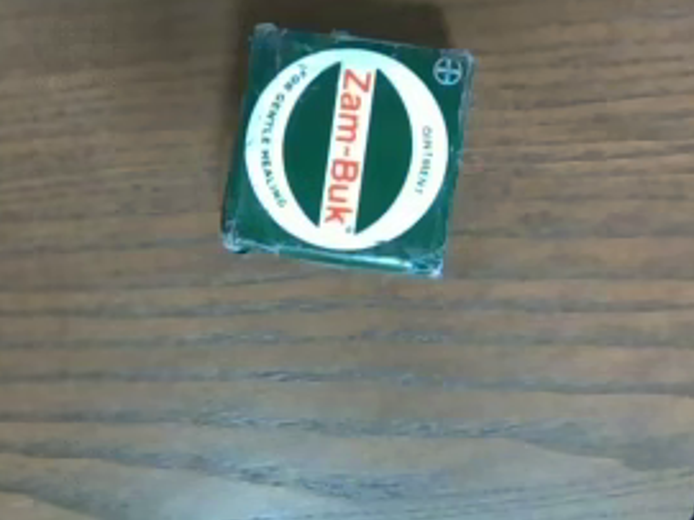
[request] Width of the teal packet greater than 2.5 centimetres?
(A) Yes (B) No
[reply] A
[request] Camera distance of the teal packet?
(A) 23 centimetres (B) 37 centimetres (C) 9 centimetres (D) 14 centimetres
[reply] A
